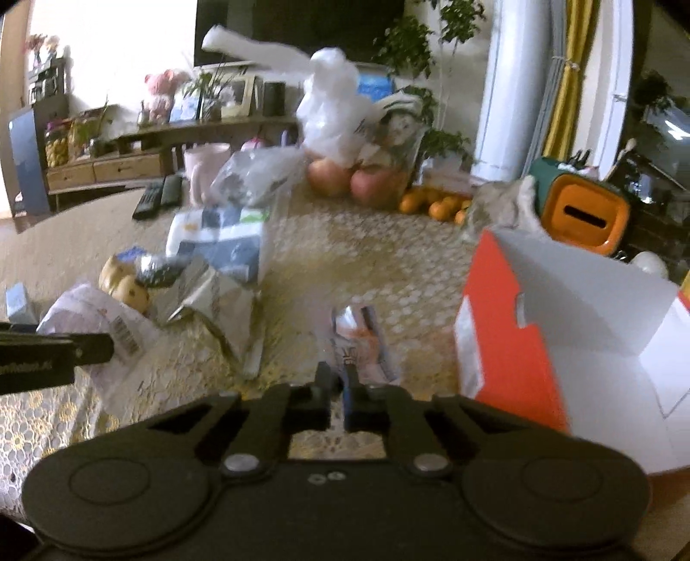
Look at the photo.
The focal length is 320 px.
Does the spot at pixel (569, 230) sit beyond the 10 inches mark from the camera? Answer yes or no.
yes

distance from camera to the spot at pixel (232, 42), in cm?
Somewhere near 28.5 centimeters.

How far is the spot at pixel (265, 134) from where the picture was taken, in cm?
The spot at pixel (265, 134) sits about 164.1 centimeters away.

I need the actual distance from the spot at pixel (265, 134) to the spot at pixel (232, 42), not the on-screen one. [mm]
About 1512 millimeters apart.

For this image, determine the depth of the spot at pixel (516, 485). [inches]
Maybe 1.8 inches.

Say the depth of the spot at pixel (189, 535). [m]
Roughly 0.035 meters from the viewpoint.

